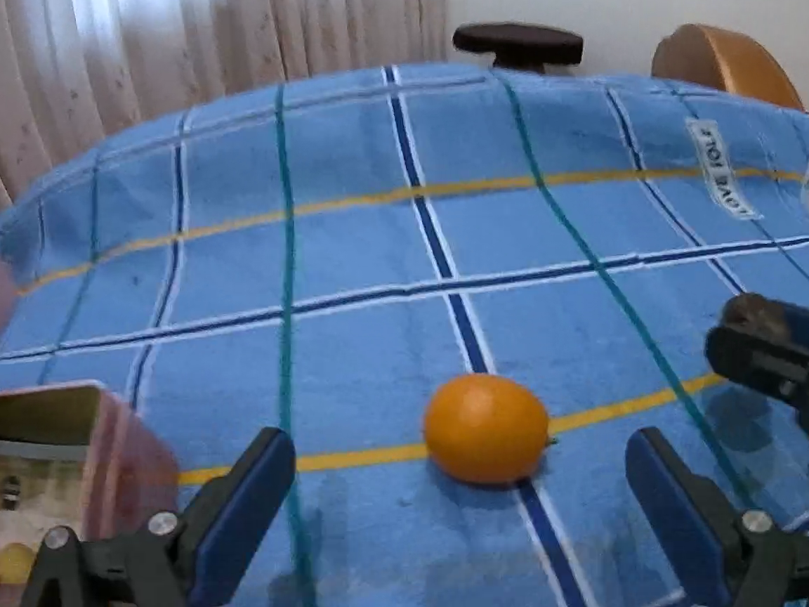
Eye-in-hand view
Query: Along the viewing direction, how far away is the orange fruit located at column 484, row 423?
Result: The orange fruit located at column 484, row 423 appears at a camera distance of 12 cm.
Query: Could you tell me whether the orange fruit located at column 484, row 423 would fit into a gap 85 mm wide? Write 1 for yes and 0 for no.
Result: 1
